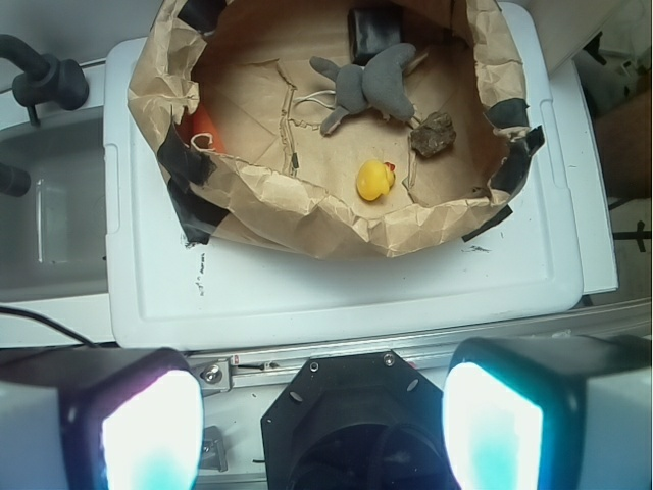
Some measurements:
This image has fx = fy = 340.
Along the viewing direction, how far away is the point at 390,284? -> 28.2 centimeters.
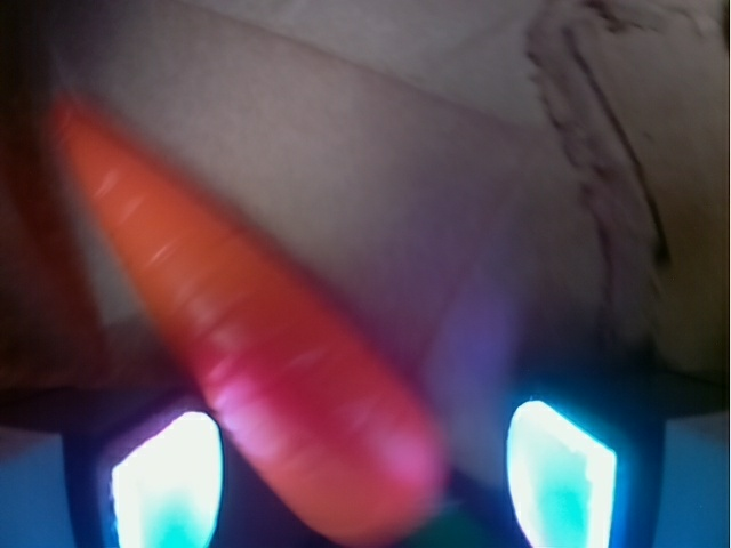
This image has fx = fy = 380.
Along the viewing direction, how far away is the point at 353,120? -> 6.2 centimeters.
